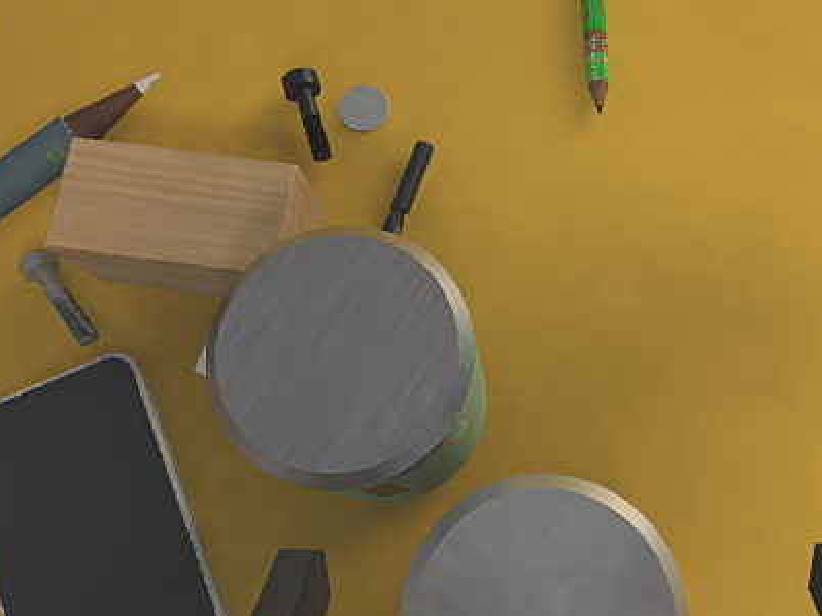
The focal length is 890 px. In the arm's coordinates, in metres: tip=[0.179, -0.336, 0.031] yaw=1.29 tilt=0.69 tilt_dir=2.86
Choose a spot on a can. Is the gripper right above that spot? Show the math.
Can: pixel (544, 588)
Going straight down, the gripper lands at: (555, 558)
Offset right in the image ≈ -0.002 m
Offset up in the image ≈ -0.007 m
Image right, in the arm's axes = (cos(yaw), sin(yaw)) = (cos(1.29), sin(1.29)) = (0.277, 0.961)
Image up, in the arm's axes = (-sin(yaw), cos(yaw)) = (-0.961, 0.277)
Move = offset right × image right + offset up × image up = -0.002 × (0.277, 0.961) + (-0.007) × (-0.961, 0.277) = (0.006, -0.004) m
Target = tip + move = (0.179, -0.336) + (0.006, -0.004) = (0.185, -0.340) m
Length of the move = √(0.006² + (-0.004)²) = 0.007 m
Lined up (within 0.02 m)? 0.007 < 0.02, so yes
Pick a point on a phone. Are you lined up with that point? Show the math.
Phone: pixel (91, 530)
Going straight down, the gripper lands at: (555, 558)
Offset right in the image ≈ -0.166 m
Offset up in the image ≈ 0.009 m
Image right, in the arm's axes = (cos(yaw), sin(yaw)) = (cos(1.29), sin(1.29)) = (0.277, 0.961)
Image up, in the arm's axes = (-sin(yaw), cos(yaw)) = (-0.961, 0.277)
Move = offset right × image right + offset up × image up = -0.166 × (0.277, 0.961) + 0.009 × (-0.961, 0.277) = (-0.055, -0.157) m
Target = tip + move = (0.179, -0.336) + (-0.055, -0.157) = (0.124, -0.493) m
Length of the move = √((-0.055)² + (-0.157)²) = 0.166 m
Lined up (within 0.02 m)? 0.166 ≥ 0.02, so no
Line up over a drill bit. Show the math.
Drill bit: pixel (408, 186)
Going straight down, the gripper lands at: (555, 558)
Offset right in the image ≈ -0.051 m
Offset up in the image ≈ 0.142 m
Image right, in the arm's axes = (cos(yaw), sin(yaw)) = (cos(1.29), sin(1.29)) = (0.277, 0.961)
Image up, in the arm's axes = (-sin(yaw), cos(yaw)) = (-0.961, 0.277)
Move = offset right × image right + offset up × image up = -0.051 × (0.277, 0.961) + 0.142 × (-0.961, 0.277) = (-0.151, -0.010) m
Target = tip + move = (0.179, -0.336) + (-0.151, -0.010) = (0.028, -0.346) m
Length of the move = √((-0.151)² + (-0.010)²) = 0.151 m
Lined up to begin with (within 0.02 m)? 0.151 ≥ 0.02, so no
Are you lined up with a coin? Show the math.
Coin: pixel (363, 108)
Going straight down, the gripper lands at: (555, 558)
Offset right in the image ≈ -0.072 m
Offset up in the image ≈ 0.180 m
Image right, in the arm's axes = (cos(yaw), sin(yaw)) = (cos(1.29), sin(1.29)) = (0.277, 0.961)
Image up, in the arm's axes = (-sin(yaw), cos(yaw)) = (-0.961, 0.277)
Move = offset right × image right + offset up × image up = -0.072 × (0.277, 0.961) + 0.180 × (-0.961, 0.277) = (-0.193, -0.019) m
Target = tip + move = (0.179, -0.336) + (-0.193, -0.019) = (-0.014, -0.355) m
Length of the move = √((-0.193)² + (-0.019)²) = 0.194 m
Lined up (within 0.02 m)? 0.194 ≥ 0.02, so no
